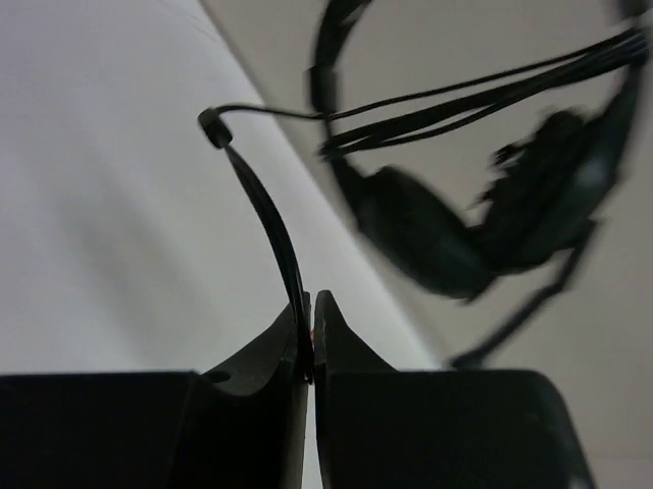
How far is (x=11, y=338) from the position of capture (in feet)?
1.319

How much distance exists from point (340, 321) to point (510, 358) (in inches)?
24.04

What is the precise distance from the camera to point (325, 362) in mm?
83

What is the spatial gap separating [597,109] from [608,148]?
0.274 m

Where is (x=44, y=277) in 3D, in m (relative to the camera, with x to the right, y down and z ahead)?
(-0.310, 0.033, 0.436)

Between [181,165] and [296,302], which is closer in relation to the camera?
[296,302]

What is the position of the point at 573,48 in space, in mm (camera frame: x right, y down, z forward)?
(248, -201, 402)

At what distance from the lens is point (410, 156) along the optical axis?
1.873 feet

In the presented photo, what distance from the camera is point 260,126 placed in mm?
693

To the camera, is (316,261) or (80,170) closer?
(80,170)

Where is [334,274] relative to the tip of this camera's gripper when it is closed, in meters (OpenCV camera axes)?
(0.015, 0.026, 0.526)

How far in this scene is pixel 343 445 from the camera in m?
0.030

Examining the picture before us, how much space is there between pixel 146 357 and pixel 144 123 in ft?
1.063

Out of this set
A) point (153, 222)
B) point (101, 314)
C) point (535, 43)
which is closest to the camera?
point (535, 43)

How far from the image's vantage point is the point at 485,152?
50.5 centimetres

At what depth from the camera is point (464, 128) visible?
1.660ft

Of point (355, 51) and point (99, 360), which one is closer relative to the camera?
point (99, 360)

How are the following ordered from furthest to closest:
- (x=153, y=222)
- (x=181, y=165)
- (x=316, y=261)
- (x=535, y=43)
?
(x=316, y=261), (x=181, y=165), (x=153, y=222), (x=535, y=43)

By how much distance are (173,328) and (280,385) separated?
1.545ft

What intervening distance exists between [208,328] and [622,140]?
1.540 feet

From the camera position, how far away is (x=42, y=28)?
530mm

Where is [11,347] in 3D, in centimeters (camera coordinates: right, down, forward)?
(-31.7, 10.1, 39.9)

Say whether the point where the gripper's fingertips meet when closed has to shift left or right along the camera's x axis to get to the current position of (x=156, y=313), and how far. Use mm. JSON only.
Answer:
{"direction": "left", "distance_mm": 205}

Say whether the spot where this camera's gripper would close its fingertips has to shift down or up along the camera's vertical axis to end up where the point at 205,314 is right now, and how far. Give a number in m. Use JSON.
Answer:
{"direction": "down", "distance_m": 0.068}

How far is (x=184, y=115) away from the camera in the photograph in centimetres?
61.1

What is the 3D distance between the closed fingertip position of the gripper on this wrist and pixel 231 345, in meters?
0.414

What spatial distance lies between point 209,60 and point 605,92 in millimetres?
578
